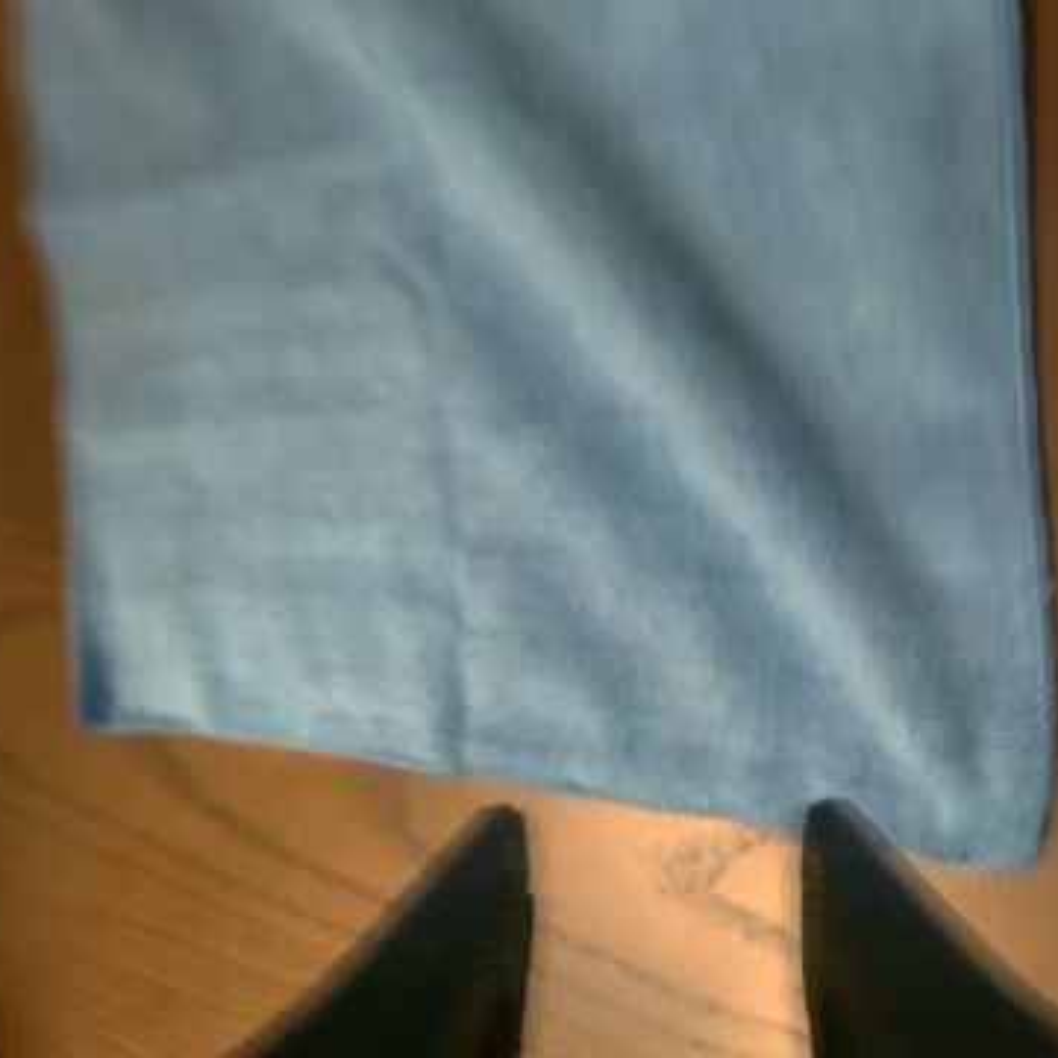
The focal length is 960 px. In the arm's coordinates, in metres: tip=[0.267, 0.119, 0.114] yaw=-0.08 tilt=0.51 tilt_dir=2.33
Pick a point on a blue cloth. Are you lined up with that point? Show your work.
Blue cloth: at (539, 274)
Going straight down, the gripper lands at: (874, 631)
Error right in the picture ~ -0.083 m
Error up in the picture ~ 0.083 m
Picture right, in the arm's axes = (cos(yaw), sin(yaw)) = (cos(-0.08), sin(-0.08)) = (0.997, -0.080)
Picture up, in the arm's axes = (-sin(yaw), cos(yaw)) = (0.080, 0.997)
Move = error right * picture right + error up * picture up = -0.083 * (0.997, -0.080) + 0.083 * (0.080, 0.997) = (-0.076, 0.089) m
New position = tip + move = (0.267, 0.119) + (-0.076, 0.089) = (0.191, 0.208) m
Distance to move = sqrt((-0.076)**2 + 0.089**2) = 0.117 m
Lined up (within 0.02 m)? 0.117 >= 0.02, so no
